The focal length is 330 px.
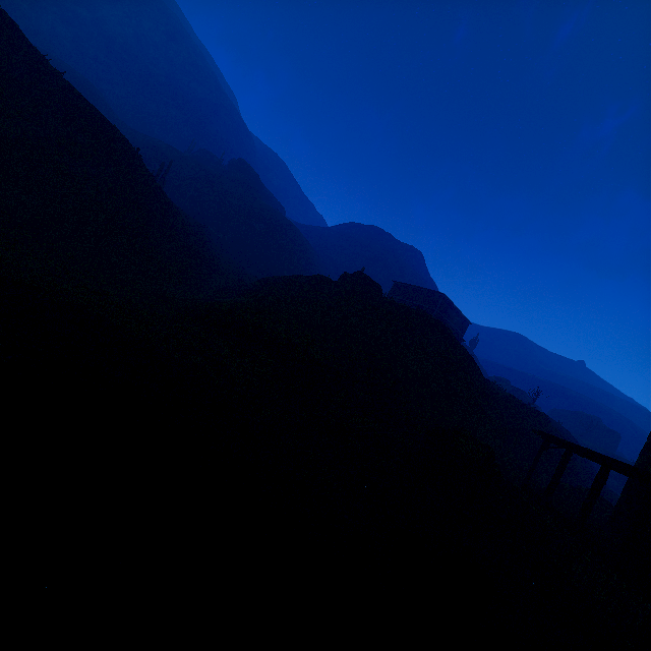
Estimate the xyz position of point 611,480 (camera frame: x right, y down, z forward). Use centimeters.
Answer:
(4080, 2210, 4638)

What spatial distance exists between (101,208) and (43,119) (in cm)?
590

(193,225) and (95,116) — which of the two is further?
(193,225)

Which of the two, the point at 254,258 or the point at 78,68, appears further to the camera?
the point at 78,68

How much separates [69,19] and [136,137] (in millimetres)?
35655

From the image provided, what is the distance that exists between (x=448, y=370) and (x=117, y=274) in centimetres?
2298

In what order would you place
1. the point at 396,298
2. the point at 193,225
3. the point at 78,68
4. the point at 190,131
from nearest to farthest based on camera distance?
the point at 193,225, the point at 396,298, the point at 78,68, the point at 190,131

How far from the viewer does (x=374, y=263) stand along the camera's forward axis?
79.1 metres

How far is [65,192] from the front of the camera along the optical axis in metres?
19.7

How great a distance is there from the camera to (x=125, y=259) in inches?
856

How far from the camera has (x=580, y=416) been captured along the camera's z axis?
6250 centimetres

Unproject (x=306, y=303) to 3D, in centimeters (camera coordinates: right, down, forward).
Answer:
(-143, -166, 2477)

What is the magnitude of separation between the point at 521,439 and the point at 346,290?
1793cm

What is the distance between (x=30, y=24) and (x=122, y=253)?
73190 mm

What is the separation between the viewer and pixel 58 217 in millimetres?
18906

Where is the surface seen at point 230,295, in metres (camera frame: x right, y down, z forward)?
(-8.68, -2.74, 29.72)

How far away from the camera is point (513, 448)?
24.1 meters

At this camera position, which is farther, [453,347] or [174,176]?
[174,176]

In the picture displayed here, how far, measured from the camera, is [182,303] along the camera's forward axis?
20.7 metres

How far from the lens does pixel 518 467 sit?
23578 millimetres

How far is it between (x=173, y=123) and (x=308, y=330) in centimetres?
7799

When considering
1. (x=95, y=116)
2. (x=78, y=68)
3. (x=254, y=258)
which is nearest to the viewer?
(x=95, y=116)

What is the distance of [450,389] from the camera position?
871 inches
